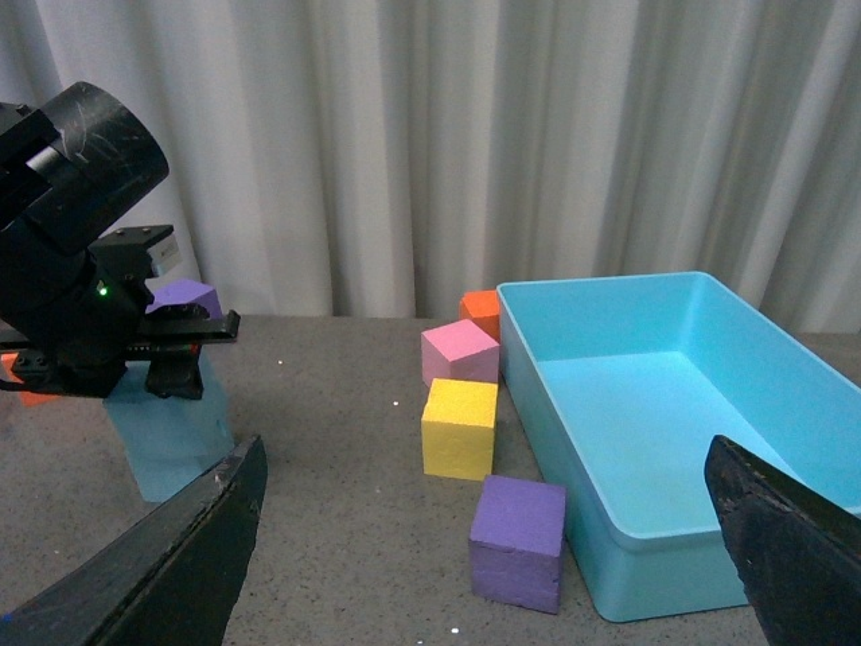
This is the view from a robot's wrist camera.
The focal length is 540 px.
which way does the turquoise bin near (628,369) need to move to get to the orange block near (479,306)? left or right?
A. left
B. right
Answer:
A
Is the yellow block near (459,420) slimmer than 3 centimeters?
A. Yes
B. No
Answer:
B
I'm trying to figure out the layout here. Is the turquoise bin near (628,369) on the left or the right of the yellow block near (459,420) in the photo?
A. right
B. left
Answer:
A
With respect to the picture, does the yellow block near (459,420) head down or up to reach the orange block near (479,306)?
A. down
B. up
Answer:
B
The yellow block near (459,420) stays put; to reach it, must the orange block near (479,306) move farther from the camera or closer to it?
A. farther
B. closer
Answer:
B
